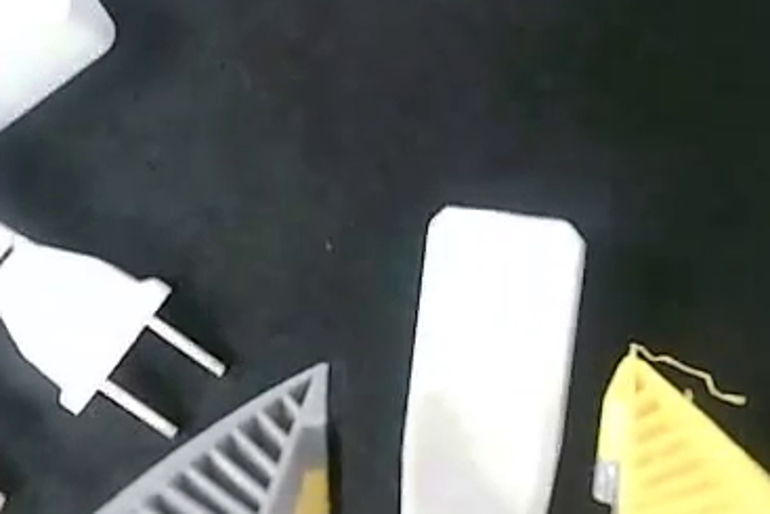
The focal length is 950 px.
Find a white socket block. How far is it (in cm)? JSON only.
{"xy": [494, 326], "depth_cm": 13.4}
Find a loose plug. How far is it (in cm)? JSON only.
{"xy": [53, 309], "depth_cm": 14.8}
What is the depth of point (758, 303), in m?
0.157
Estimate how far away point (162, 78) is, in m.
0.170
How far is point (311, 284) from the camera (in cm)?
16.3
